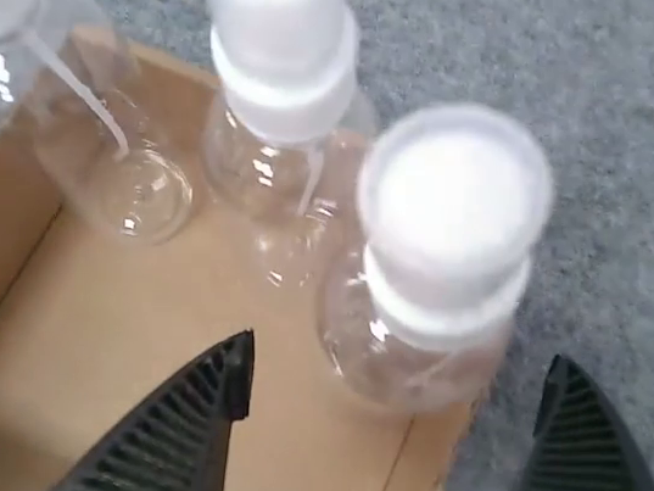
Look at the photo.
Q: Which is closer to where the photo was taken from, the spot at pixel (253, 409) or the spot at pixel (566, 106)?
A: That's the spot at pixel (253, 409).
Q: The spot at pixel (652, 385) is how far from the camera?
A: Approximately 19.7 cm.
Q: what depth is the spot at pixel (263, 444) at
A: 18.5 cm, roughly.
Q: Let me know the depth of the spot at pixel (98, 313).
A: It's 19.9 cm away.
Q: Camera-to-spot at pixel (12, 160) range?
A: Maybe 17.8 cm.
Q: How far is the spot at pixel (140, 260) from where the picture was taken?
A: I'd estimate 20.6 cm.
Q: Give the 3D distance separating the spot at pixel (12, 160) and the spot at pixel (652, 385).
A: Best guess: 23.2 cm.
